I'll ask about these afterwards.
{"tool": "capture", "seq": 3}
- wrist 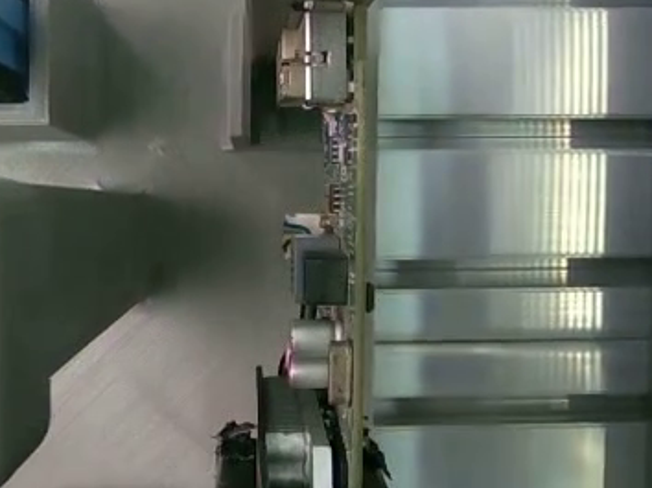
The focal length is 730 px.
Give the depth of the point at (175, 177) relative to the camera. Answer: 20 centimeters.
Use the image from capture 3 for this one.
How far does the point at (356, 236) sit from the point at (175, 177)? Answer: About 9 centimeters apart.
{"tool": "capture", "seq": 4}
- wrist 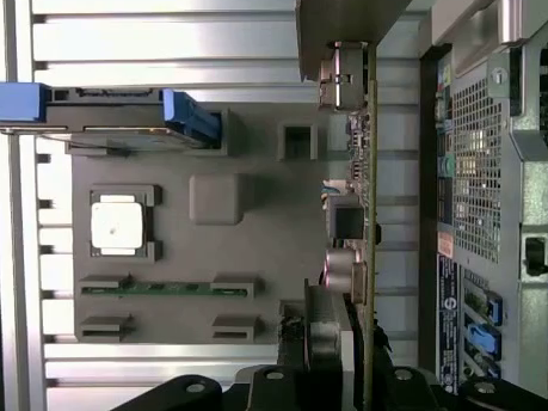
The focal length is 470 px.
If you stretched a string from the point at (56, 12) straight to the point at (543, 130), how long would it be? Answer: Close to 43 centimeters.
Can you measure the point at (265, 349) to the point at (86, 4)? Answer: approx 34 centimeters
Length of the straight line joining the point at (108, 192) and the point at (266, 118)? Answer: Roughly 15 centimeters in a straight line.
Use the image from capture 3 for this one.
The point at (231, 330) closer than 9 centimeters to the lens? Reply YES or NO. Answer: NO
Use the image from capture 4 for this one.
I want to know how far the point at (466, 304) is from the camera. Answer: It's 37 centimeters away.
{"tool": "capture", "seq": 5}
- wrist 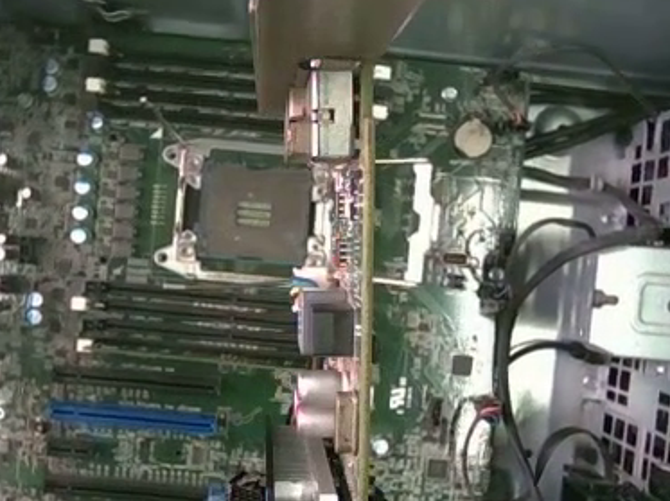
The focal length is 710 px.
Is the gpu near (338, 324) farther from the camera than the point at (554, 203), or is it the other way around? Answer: I'd go with the point at (554, 203).
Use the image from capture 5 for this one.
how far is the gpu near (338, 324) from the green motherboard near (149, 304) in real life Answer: Roughly 26 centimeters in a straight line.
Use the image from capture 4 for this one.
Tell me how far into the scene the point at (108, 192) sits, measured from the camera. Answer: Maybe 40 centimeters.
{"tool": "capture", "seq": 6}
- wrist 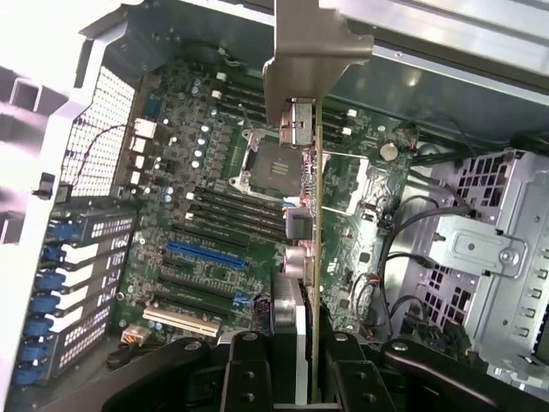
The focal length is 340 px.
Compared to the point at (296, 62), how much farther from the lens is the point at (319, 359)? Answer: My estimate is 2 centimeters.
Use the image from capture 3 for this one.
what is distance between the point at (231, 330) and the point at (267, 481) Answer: Approximately 9 centimeters.
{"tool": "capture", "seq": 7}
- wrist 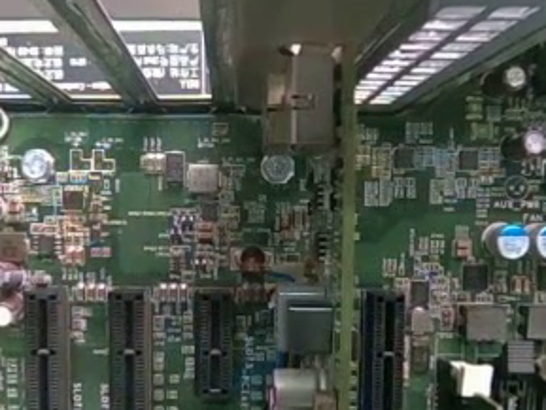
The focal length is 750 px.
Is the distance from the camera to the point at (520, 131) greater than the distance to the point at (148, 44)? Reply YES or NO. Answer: YES
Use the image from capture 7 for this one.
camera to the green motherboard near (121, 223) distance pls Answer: Close to 18 centimeters.
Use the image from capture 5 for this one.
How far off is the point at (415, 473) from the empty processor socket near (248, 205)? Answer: Looks like 17 centimeters.
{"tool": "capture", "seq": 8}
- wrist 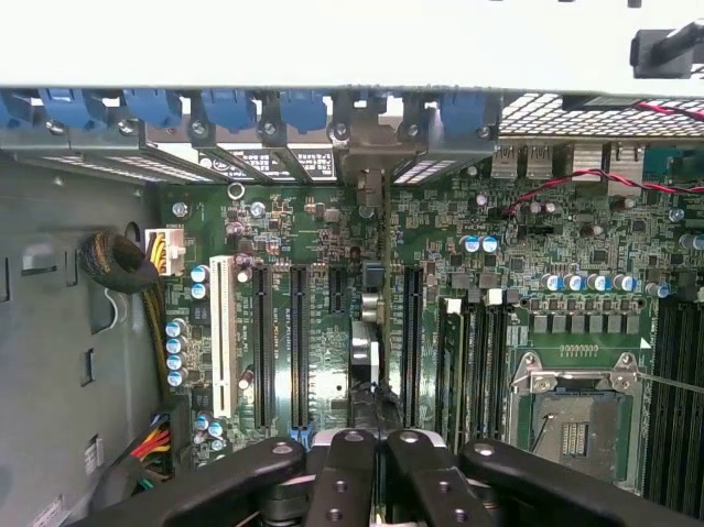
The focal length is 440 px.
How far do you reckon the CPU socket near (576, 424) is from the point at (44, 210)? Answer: Straight line: 28 centimeters.
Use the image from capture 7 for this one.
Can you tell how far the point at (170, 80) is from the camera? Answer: 15 centimeters.
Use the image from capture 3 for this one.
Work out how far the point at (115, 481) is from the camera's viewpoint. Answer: The camera is 20 centimeters from the point at (115, 481).
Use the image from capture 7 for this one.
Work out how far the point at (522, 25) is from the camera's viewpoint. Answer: About 10 centimeters from the camera.
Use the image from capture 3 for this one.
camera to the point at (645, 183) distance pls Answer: Close to 21 centimeters.
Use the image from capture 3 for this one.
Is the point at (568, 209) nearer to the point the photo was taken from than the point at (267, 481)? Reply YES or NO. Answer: NO
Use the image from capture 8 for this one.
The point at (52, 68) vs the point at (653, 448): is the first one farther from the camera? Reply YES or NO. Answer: NO
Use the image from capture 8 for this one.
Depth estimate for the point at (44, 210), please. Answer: Somewhere near 15 centimeters.
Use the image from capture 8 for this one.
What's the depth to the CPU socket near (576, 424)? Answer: Its depth is about 24 centimeters.
